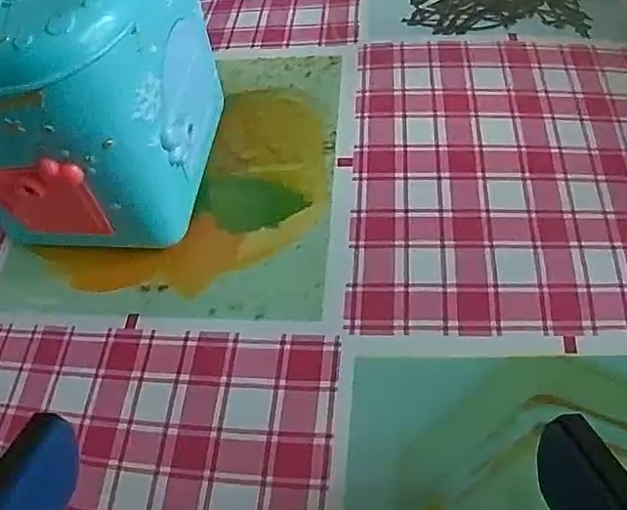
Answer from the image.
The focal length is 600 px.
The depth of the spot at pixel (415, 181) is 18.6 centimeters.
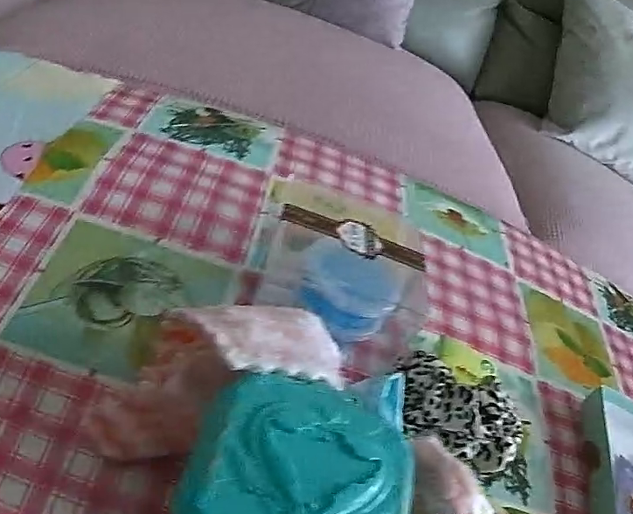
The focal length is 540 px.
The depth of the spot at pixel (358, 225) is 33.5 centimeters.
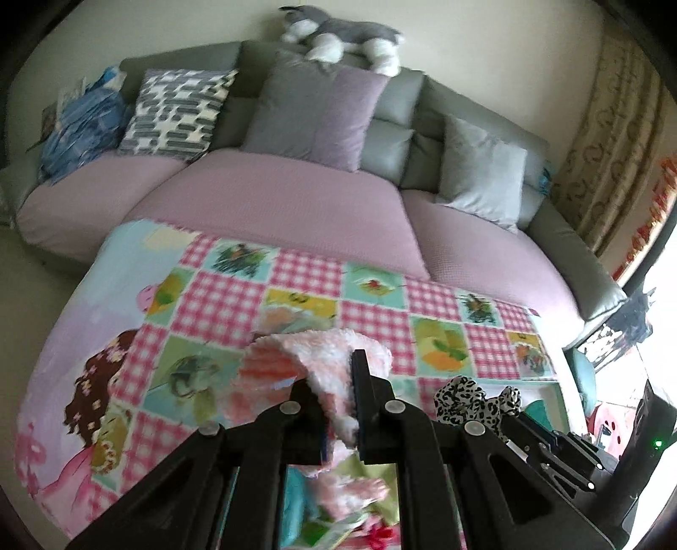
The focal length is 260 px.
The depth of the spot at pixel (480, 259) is 65.7 centimeters.
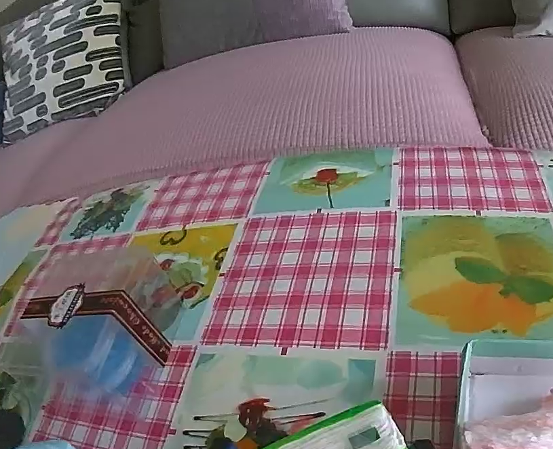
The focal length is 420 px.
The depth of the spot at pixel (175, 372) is 25.2 centimeters.
